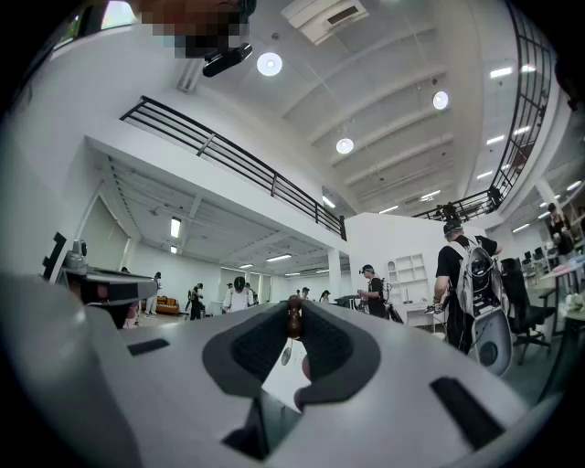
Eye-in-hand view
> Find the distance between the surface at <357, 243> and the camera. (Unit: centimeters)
Maybe 446.7 cm.
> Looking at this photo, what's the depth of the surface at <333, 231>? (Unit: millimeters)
The camera is 4954 mm from the surface at <333, 231>.
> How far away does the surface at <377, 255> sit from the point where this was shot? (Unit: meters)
3.835 m or so.
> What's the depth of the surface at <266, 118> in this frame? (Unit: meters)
About 3.548 m.
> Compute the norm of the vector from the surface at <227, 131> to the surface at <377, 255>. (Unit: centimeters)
Looks like 530.4 cm.
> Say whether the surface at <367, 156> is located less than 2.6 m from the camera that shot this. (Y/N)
N
